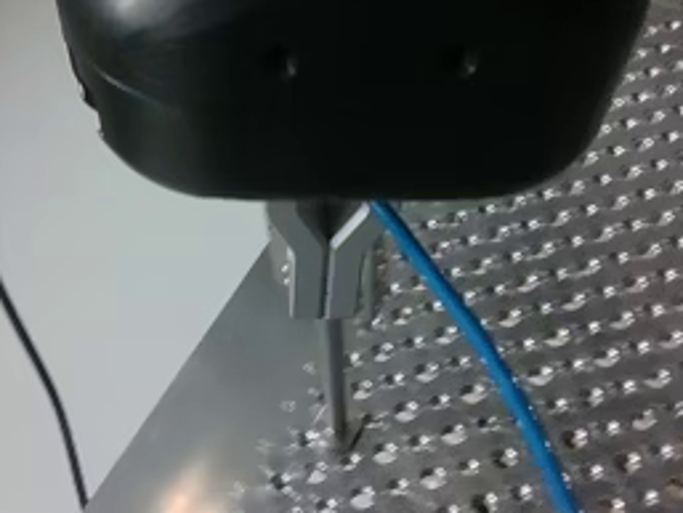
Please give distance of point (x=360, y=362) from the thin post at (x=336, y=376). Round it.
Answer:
about 7 cm
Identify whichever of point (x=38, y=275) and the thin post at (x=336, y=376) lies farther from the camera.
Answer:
point (x=38, y=275)
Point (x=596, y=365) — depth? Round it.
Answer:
about 34 cm
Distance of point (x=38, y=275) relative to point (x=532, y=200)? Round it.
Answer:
about 97 cm
